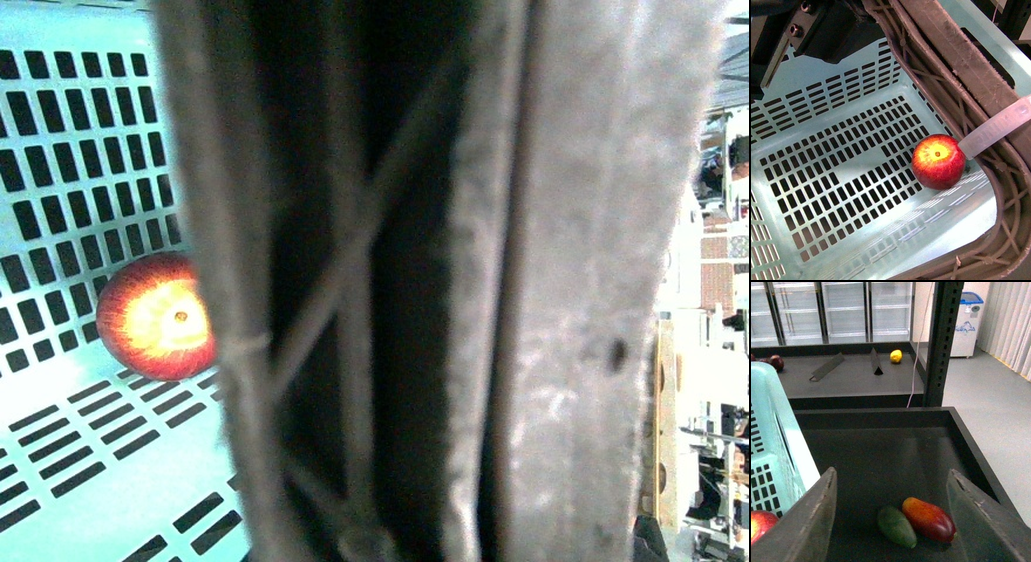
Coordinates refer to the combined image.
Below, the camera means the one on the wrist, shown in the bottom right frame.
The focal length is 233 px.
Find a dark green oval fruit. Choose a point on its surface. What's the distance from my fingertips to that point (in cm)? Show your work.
Where the fingertips would meet: at (889, 476), depth ≈ 10.0 cm
Dark green oval fruit: at (896, 526), depth ≈ 47.7 cm
Ahead = object depth - fingertip depth = 47.7 - 10.0 = 37.7 cm
Right of the fingertips ≈ 4.4 cm
Down from the fingertips ≈ 18.8 cm
Straight-line distance = √(ahead² + right² + down²) = √(37.7² + 4.4² + 18.8²) = 42.4 cm
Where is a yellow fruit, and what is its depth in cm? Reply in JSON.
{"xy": [895, 356], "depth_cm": 118.8}
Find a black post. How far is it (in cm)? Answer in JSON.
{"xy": [942, 341], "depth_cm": 67.5}
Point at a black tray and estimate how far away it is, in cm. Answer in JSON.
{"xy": [964, 439], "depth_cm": 65.2}
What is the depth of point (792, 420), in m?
0.25
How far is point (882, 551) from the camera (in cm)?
44.8
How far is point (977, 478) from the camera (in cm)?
55.3
